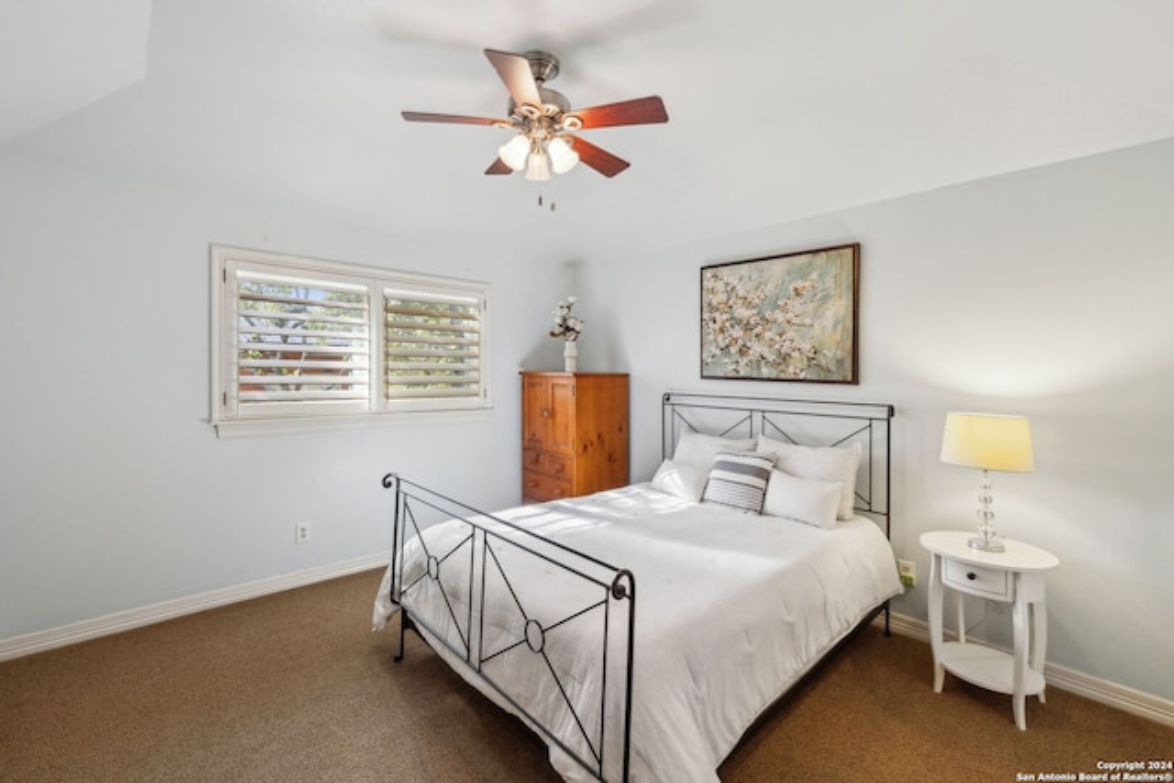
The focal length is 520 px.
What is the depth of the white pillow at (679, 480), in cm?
333.1
